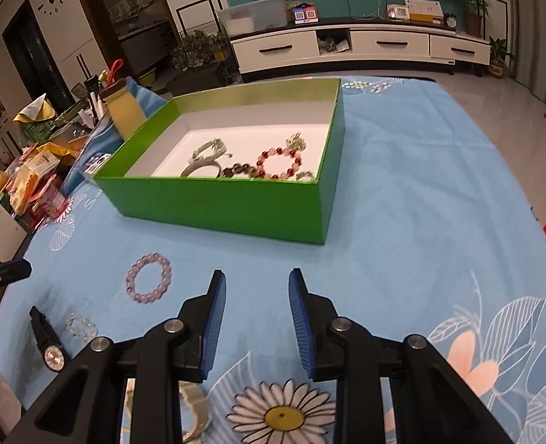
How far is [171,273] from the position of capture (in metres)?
0.232

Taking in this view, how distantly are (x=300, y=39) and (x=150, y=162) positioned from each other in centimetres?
159.6

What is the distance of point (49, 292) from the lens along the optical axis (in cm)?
24.3

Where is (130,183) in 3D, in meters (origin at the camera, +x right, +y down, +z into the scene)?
(-0.148, -0.039, 0.233)

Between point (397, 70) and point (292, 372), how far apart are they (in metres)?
1.998

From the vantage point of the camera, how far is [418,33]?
1.182 metres

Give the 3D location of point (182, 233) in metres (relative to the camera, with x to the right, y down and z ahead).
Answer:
(-0.097, 0.013, 0.263)

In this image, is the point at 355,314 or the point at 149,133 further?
the point at 149,133

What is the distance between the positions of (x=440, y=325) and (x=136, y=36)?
3650mm

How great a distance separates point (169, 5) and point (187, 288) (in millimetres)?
2313

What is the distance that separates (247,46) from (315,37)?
477mm

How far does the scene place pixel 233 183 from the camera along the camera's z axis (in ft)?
0.612

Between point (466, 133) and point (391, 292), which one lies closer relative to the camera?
point (391, 292)

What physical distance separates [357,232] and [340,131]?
0.412 feet

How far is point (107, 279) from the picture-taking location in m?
0.242

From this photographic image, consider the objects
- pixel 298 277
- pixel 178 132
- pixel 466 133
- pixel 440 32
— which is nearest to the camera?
pixel 298 277

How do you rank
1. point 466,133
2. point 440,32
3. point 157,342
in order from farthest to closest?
point 440,32, point 466,133, point 157,342

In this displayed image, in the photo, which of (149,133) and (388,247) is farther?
(149,133)

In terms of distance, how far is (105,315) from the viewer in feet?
0.690

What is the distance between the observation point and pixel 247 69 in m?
1.623

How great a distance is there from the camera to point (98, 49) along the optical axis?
1.675 metres

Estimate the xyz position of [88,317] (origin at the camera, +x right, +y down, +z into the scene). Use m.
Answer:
(-0.199, 0.108, 0.212)

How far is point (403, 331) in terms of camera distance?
0.156 metres
